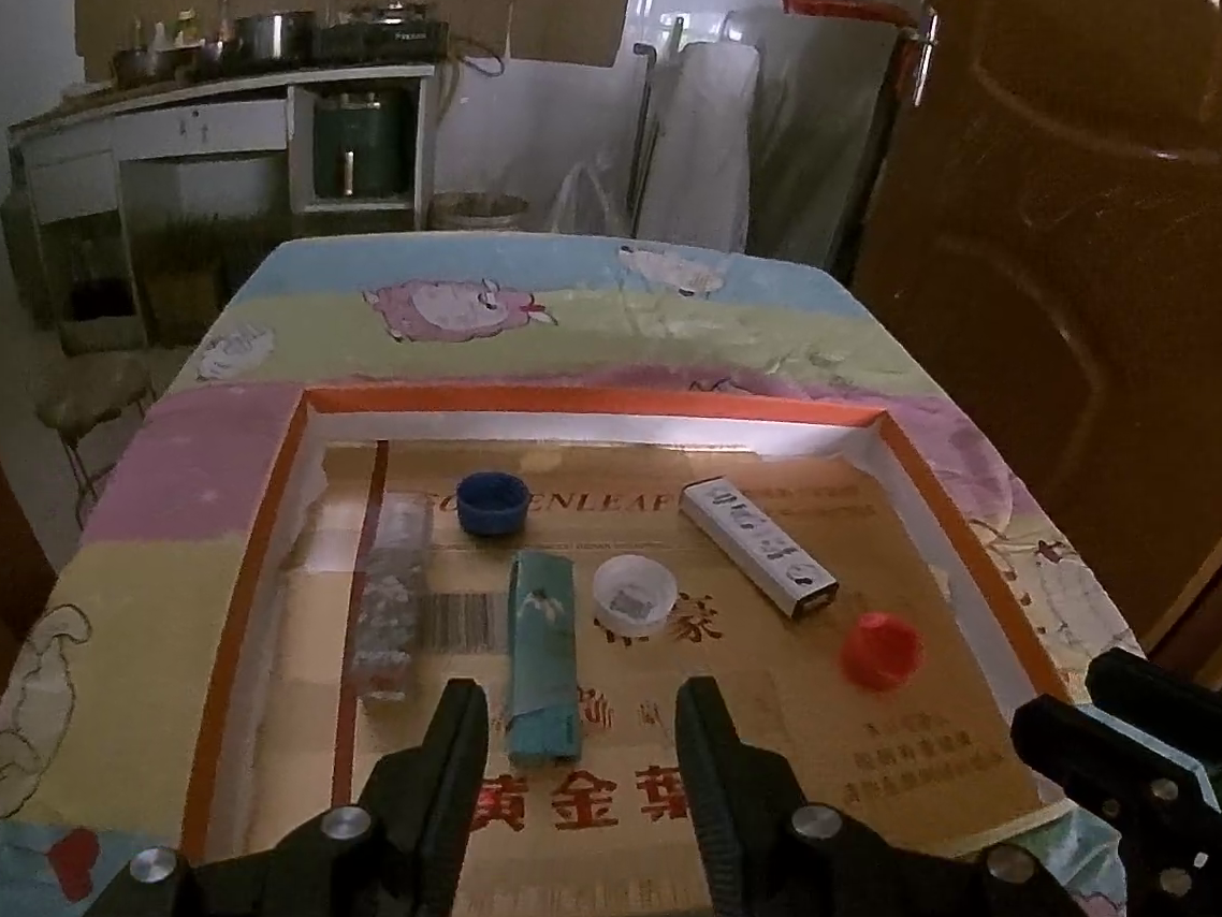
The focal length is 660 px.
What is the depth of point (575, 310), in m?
0.442
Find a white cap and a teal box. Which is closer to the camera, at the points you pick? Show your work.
White cap: pixel (635, 592), depth ~ 23.7 cm
Teal box: pixel (543, 654), depth ~ 21.2 cm
Comparison: 21.2 < 23.7
Answer: teal box
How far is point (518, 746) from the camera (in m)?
0.188
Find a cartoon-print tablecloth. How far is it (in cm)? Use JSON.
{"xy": [484, 311], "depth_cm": 42.8}
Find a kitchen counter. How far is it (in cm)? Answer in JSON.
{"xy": [217, 98], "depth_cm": 114.0}
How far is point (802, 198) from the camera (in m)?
1.353
